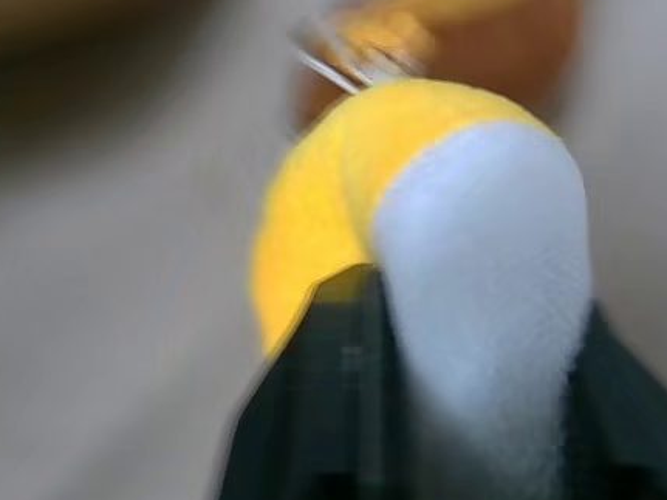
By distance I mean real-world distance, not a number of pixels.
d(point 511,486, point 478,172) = 3 centimeters
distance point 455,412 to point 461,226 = 2 centimeters
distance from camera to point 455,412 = 6 centimeters
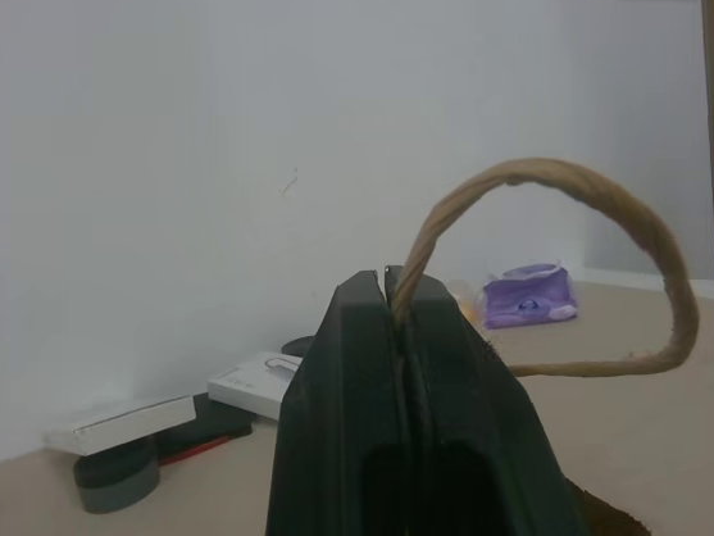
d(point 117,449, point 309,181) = 40 centimeters
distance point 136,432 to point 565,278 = 56 centimeters
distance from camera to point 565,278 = 69 centimeters
